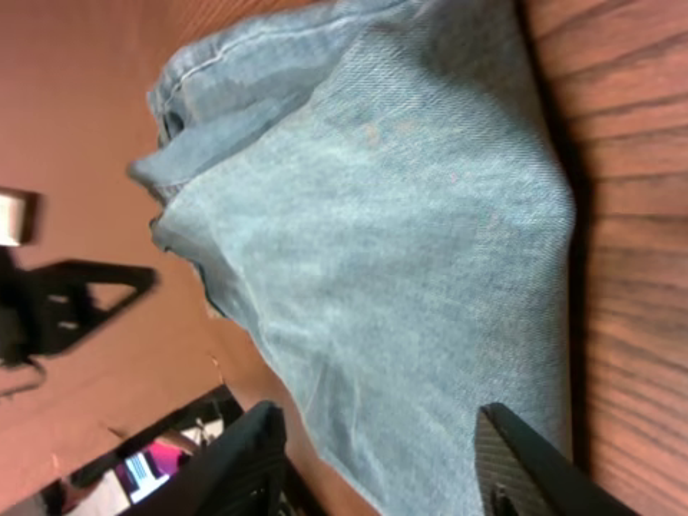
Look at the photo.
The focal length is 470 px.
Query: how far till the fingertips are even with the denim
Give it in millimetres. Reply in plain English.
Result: Around 99 mm to go.
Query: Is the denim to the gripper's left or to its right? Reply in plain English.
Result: Left, no doubt.
